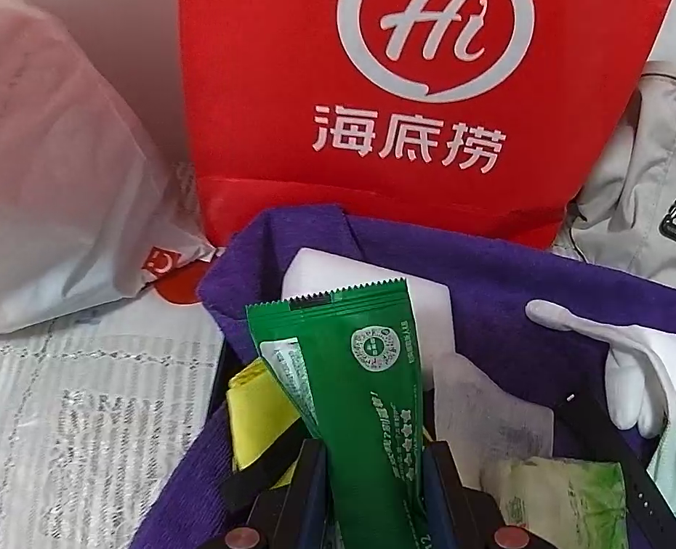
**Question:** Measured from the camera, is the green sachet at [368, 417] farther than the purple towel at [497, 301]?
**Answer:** No.

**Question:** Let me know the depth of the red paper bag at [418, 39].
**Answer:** Estimated at 17.5cm.

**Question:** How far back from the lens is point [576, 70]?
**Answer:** Somewhere near 17.8cm.

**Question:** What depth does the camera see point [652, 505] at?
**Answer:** About 17.0cm.

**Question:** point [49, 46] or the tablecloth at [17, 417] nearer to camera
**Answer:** That would be point [49, 46].

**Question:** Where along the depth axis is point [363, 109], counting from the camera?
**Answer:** I'd estimate 20.5cm.

